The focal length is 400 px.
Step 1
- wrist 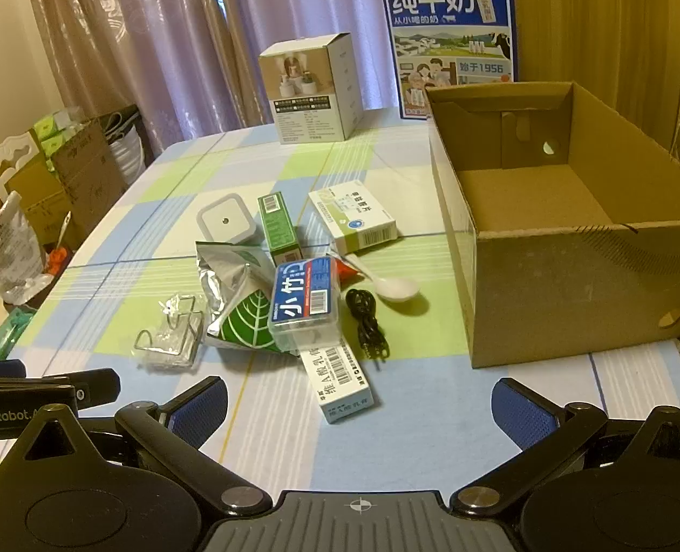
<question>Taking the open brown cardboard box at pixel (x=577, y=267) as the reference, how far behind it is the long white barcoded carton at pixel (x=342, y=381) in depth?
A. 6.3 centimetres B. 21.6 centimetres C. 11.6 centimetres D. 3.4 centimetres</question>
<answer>A. 6.3 centimetres</answer>
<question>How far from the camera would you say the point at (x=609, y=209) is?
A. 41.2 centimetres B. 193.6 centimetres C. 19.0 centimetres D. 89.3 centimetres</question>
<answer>A. 41.2 centimetres</answer>
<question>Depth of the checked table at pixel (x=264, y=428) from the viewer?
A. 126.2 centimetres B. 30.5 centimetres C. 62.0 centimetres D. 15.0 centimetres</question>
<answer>B. 30.5 centimetres</answer>
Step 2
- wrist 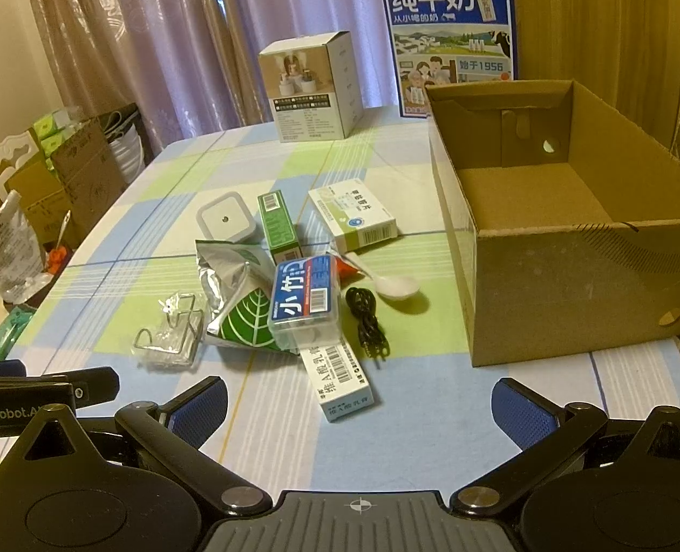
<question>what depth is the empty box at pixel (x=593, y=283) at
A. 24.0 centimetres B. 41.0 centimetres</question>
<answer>A. 24.0 centimetres</answer>
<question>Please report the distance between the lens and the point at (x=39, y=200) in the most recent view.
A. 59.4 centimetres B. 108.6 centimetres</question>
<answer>B. 108.6 centimetres</answer>
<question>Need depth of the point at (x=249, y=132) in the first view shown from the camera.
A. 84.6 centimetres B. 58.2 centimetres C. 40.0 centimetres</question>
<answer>A. 84.6 centimetres</answer>
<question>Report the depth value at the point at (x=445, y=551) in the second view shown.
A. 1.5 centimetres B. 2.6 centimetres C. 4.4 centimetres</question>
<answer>C. 4.4 centimetres</answer>
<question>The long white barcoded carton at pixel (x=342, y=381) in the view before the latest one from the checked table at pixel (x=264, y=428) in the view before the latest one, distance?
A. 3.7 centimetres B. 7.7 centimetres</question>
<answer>B. 7.7 centimetres</answer>
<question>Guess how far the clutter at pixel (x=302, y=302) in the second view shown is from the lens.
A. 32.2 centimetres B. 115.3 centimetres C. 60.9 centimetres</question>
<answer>A. 32.2 centimetres</answer>
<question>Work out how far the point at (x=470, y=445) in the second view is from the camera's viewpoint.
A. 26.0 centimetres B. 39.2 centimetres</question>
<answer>A. 26.0 centimetres</answer>
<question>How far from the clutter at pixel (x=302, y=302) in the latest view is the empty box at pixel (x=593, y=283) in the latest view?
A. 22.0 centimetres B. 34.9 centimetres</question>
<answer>A. 22.0 centimetres</answer>
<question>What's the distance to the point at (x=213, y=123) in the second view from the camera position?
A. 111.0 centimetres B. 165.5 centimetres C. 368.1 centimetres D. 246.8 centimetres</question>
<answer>B. 165.5 centimetres</answer>
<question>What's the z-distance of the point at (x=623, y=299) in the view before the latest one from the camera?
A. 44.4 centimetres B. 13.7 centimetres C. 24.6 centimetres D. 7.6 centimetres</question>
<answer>C. 24.6 centimetres</answer>
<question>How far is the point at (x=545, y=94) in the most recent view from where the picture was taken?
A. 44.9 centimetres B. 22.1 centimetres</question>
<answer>A. 44.9 centimetres</answer>
